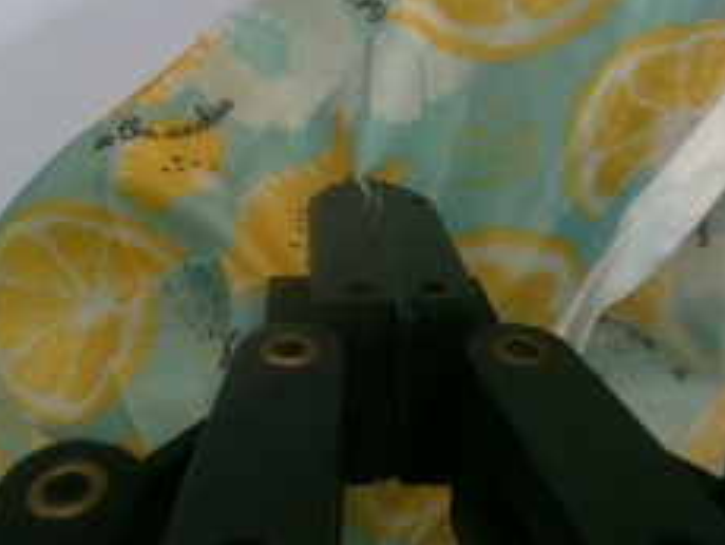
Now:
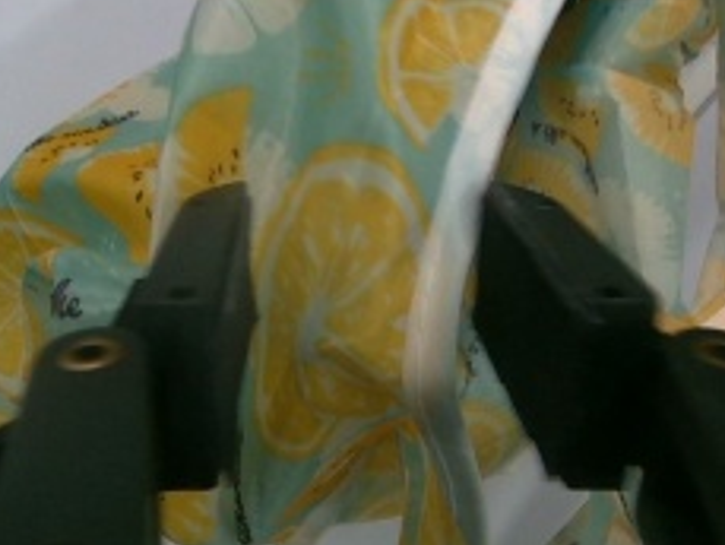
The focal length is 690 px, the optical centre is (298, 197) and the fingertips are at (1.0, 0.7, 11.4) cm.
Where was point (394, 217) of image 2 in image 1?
[545, 291]
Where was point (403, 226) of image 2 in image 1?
[553, 294]
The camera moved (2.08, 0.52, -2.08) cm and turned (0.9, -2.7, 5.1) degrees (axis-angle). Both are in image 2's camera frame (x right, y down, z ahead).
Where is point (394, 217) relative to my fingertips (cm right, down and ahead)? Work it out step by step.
Match in image 1: (545, 291)
Lens distortion: small
Without the rotation = (545, 291) rotated by (-0.9, 2.7, -5.1) degrees = (591, 280)
Parallax in x = 591 - 394 = 197 px
Pixels from centre = 591 - 298 = 293 px
Depth = (focal length * move right - pixels from centre * move ahead) / parallax = (690 * 2.08 - 293 * (-2.08)) / 197 = (1435.2 - (-609.44)) / 197 = 2044.64 / 197 = 10.4 cm
Right of the camera = (x - centre x) * depth / focal length = (394 - 298) * 10.4 / 690 = 1.4 cm
Down from the camera = (y - centre y) * depth / focal length = (217 - 197) * 10.4 / 690 = 0.3 cm
From the fingertips = (right, down, depth) - fingertips = (1.4, 0.3, 10.4) - (1.0, 0.7, 11.4) = (0.4, -0.4, -1.0) cm
Would closing now pinch that exact spot? yes
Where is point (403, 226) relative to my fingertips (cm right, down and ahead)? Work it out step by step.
Match in image 1: (553, 294)
Lens distortion: small
Without the rotation = (553, 294) rotated by (-0.9, 2.7, -5.1) degrees = (600, 282)
Parallax in x = 600 - 403 = 197 px
Pixels from centre = 600 - 298 = 302 px
Depth = (focal length * move right - pixels from centre * move ahead) / parallax = (690 * 2.08 - 302 * (-2.08)) / 197 = (1435.2 - (-628.16)) / 197 = 2063.36 / 197 = 10.5 cm
Right of the camera = (x - centre x) * depth / focal length = (403 - 298) * 10.5 / 690 = 1.6 cm
Down from the camera = (y - centre y) * depth / focal length = (226 - 197) * 10.5 / 690 = 0.4 cm
From the fingertips = (right, down, depth) - fingertips = (1.6, 0.4, 10.5) - (1.0, 0.7, 11.4) = (0.6, -0.3, -0.9) cm
Would closing now pinch that exact spot? yes
